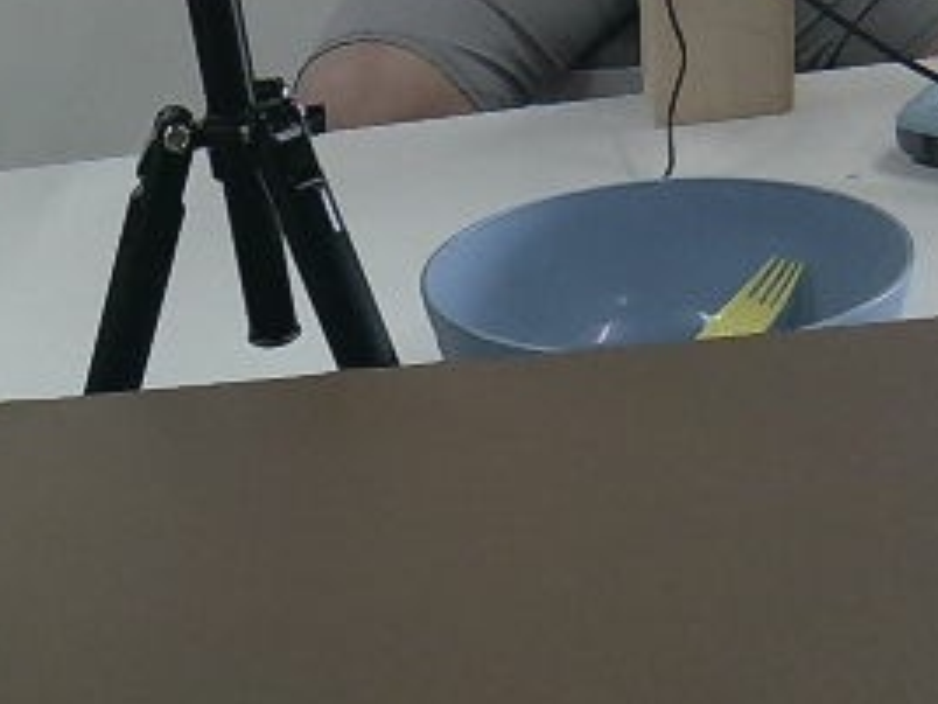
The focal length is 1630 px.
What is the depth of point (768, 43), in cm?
108.2
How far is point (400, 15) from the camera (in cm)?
130.3
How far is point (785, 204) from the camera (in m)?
0.721
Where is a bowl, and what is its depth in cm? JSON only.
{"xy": [596, 267], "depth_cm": 74.5}
